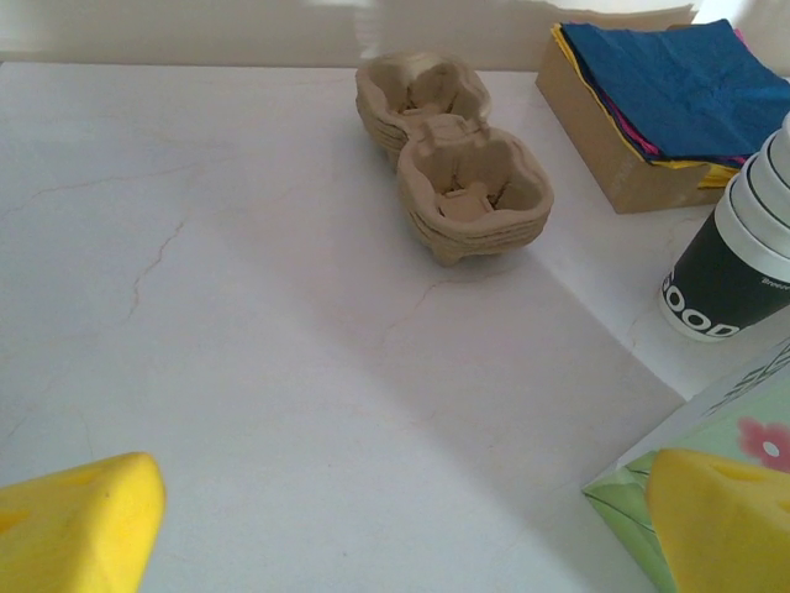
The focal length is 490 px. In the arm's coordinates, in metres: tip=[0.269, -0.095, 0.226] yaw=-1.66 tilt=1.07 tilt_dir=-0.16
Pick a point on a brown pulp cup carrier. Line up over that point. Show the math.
Brown pulp cup carrier: pixel (475, 190)
Spot straight below the gripper: (360, 582)
Gap right in the picture ≈ 0.083 m
Gap up in the picture ≈ 0.275 m
Picture right, in the arm's axes = (cos(yaw), sin(yaw)) = (cos(-1.66), sin(-1.66)) = (-0.089, -0.996)
Picture up, in the arm's axes = (-sin(yaw), cos(yaw)) = (0.996, -0.089)
Move = gap right × picture right + gap up × picture up = 0.083 × (-0.089, -0.996) + 0.275 × (0.996, -0.089) = (0.267, -0.107) m
Target = tip + move = (0.269, -0.095) + (0.267, -0.107) = (0.536, -0.202) m
Distance to move = √(0.267² + (-0.107)²) = 0.288 m
Lined up before the move (within 0.02 m)? 0.288 ≥ 0.02, so no
